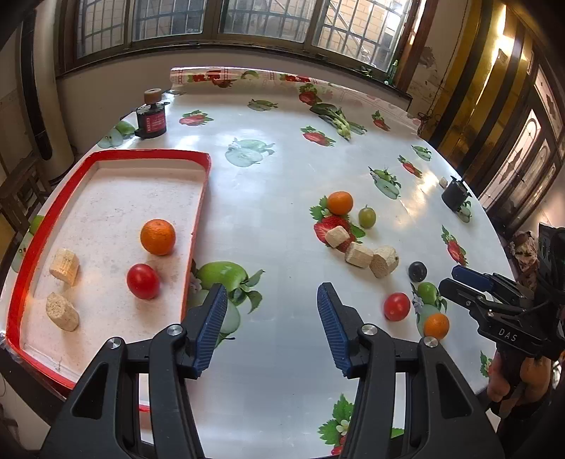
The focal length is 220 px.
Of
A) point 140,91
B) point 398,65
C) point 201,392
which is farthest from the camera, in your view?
point 140,91

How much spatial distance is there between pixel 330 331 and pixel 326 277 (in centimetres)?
13.7

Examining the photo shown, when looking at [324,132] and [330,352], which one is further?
[324,132]

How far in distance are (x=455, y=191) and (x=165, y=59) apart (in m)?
1.61

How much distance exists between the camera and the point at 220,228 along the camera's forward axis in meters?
0.24

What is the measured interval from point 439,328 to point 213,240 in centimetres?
27.7

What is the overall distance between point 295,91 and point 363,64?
0.98 metres

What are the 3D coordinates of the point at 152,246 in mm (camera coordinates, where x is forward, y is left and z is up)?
(180, 110, -13)

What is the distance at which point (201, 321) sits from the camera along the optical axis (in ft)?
0.27

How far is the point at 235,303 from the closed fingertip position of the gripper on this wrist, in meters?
0.07

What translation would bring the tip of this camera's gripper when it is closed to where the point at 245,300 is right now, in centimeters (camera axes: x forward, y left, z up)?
(6.2, 2.4, -2.9)

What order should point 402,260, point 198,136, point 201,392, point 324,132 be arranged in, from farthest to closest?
point 324,132, point 198,136, point 402,260, point 201,392

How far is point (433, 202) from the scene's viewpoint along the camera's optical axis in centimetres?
38.0

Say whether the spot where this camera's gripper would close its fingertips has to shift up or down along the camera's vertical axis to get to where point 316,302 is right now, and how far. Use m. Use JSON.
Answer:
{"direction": "down", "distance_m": 0.035}

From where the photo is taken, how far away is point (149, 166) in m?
0.27

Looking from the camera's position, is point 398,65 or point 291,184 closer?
point 291,184

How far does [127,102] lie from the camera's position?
1.13 metres

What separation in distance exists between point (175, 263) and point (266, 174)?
0.606ft

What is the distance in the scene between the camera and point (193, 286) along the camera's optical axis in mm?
191

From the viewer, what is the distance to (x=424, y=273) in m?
0.23

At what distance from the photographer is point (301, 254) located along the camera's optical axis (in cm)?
23.6

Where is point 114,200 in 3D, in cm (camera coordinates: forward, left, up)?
(22.6, 20.2, 4.0)

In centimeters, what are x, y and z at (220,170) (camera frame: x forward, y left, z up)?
(30.2, 7.4, 9.0)

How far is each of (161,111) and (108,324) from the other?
0.35 meters

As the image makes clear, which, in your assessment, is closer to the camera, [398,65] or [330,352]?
[330,352]

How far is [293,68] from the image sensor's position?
104.9 centimetres

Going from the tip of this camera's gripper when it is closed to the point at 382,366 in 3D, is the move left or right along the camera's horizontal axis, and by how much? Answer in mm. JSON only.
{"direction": "right", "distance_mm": 37}
